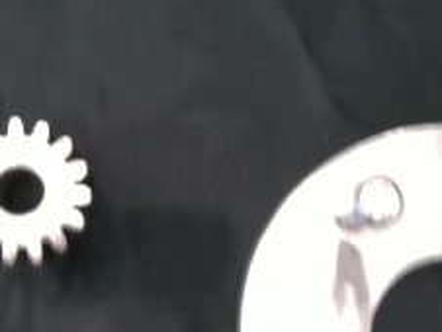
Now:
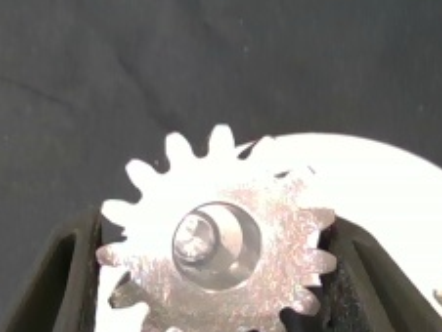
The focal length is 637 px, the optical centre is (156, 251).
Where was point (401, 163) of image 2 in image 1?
out of view
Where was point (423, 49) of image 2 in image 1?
out of view
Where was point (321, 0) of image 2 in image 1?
out of view
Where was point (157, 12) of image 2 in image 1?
[342, 2]
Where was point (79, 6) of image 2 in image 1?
out of view
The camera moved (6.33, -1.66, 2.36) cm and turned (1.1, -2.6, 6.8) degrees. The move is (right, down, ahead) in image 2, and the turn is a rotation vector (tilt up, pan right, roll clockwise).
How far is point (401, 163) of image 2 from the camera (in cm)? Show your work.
Match in image 1: out of view, so can't triangulate
Depth by eye ≈ 18.7 cm
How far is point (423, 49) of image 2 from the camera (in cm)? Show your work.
Match in image 1: out of view, so can't triangulate
Depth by eye ≈ 19.5 cm
